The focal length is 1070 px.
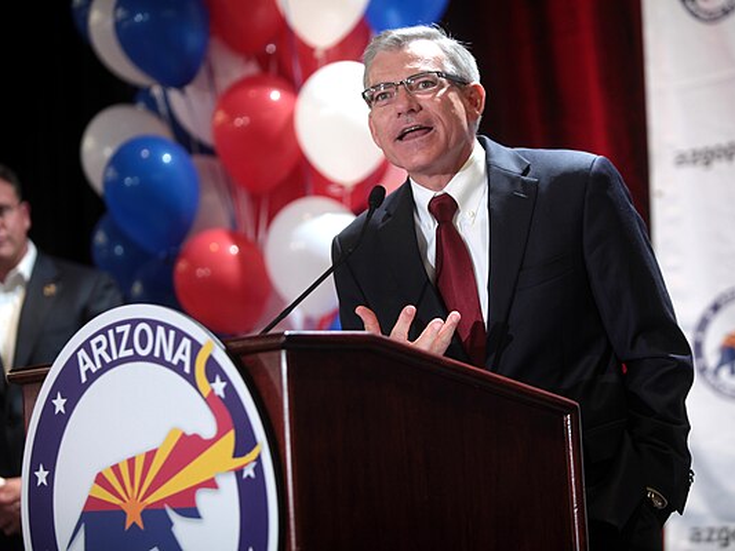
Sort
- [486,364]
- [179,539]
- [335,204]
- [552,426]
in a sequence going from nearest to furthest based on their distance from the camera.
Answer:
1. [179,539]
2. [552,426]
3. [486,364]
4. [335,204]

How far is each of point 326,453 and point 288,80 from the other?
2.80 m

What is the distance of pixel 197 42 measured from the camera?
12.4ft

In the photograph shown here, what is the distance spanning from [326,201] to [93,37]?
1192mm

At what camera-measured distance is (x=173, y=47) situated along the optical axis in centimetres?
374

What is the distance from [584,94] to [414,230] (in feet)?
6.38

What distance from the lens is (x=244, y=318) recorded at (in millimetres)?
3793

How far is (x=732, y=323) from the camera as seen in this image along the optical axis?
3.40 metres

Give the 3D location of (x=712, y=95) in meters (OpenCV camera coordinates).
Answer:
(1.12, -0.59, 3.48)

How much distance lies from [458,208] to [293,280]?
1462 mm

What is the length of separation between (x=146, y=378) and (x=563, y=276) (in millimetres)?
871

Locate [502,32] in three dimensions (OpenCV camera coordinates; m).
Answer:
(0.52, -0.93, 4.11)

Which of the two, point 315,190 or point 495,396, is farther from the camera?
point 315,190

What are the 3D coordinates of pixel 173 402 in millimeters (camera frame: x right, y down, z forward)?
(-263, 173, 1458)

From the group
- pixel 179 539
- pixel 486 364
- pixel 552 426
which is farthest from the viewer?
pixel 486 364

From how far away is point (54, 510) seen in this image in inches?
63.3

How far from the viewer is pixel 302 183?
13.0 feet

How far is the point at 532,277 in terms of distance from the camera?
204 centimetres

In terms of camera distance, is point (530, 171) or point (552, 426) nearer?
point (552, 426)

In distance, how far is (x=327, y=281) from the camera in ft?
11.8

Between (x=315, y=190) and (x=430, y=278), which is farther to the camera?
(x=315, y=190)

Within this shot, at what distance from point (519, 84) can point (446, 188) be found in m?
1.97

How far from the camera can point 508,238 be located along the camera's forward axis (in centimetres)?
207
